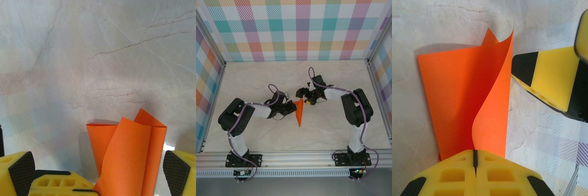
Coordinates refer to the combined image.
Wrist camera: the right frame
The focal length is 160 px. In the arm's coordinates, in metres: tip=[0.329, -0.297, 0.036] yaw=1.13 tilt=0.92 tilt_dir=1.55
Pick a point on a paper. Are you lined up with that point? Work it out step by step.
Paper: at (469, 94)
Spot straight below the gripper: (461, 153)
Gap right in the picture ≈ 0.007 m
Gap up in the picture ≈ 0.037 m
Picture right, in the arm's axes = (cos(yaw), sin(yaw)) = (cos(1.13), sin(1.13)) = (0.427, 0.904)
Picture up, in the arm's axes = (-sin(yaw), cos(yaw)) = (-0.904, 0.427)
Move = gap right × picture right + gap up × picture up = 0.007 × (0.427, 0.904) + 0.037 × (-0.904, 0.427) = (-0.030, 0.022) m
New position = tip + move = (0.329, -0.297) + (-0.030, 0.022) = (0.299, -0.275) m
Length of the move = √((-0.030)² + 0.022²) = 0.037 m
Lined up (within 0.02 m)? 0.037 ≥ 0.02, so no
